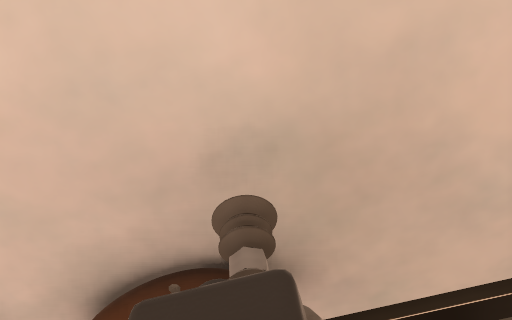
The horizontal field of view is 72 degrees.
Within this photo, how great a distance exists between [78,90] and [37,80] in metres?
0.015

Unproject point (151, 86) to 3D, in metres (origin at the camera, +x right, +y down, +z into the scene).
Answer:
(-0.042, -0.029, 0.141)

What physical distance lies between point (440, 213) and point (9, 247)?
236 millimetres

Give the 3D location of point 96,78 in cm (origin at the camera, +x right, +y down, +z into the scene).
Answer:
(-6.2, -3.2, 13.7)

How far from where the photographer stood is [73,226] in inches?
7.12

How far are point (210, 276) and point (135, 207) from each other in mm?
56

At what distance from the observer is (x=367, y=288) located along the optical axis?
0.781 feet

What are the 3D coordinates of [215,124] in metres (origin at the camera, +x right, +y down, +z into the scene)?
(-0.018, -0.016, 0.154)

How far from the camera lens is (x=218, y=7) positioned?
0.416 ft

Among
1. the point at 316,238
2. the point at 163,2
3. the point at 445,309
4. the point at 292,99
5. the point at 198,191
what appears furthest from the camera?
the point at 445,309

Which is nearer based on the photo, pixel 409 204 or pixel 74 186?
pixel 74 186

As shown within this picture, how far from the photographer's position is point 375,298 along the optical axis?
246 mm

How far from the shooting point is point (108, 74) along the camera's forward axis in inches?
5.39

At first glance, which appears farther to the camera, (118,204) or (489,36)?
(118,204)

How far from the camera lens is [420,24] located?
0.450 feet

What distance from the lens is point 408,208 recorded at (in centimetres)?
19.7

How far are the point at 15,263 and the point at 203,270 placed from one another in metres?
0.102

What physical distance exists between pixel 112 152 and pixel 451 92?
0.502ft

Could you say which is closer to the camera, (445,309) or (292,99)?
(292,99)

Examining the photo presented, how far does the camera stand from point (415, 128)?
16.5 centimetres

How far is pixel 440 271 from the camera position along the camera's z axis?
0.770ft

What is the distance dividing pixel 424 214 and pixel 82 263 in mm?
195

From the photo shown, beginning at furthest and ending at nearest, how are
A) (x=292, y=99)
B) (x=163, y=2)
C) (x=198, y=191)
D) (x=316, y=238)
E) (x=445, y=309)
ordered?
(x=445, y=309) → (x=316, y=238) → (x=198, y=191) → (x=292, y=99) → (x=163, y=2)
